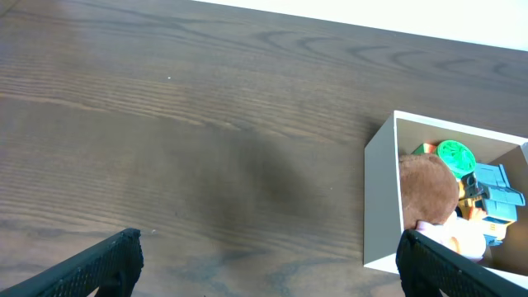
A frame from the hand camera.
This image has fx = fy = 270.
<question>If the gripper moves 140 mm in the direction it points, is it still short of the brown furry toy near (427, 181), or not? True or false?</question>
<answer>true</answer>
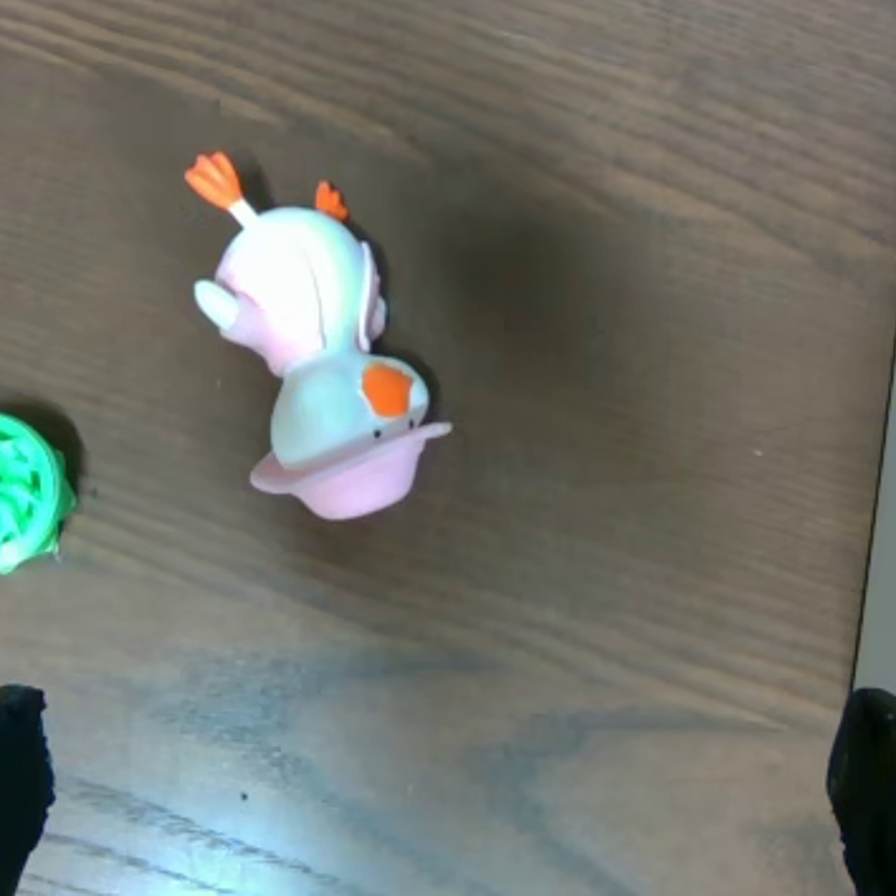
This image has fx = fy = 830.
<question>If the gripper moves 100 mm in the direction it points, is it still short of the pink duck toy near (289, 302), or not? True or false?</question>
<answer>true</answer>
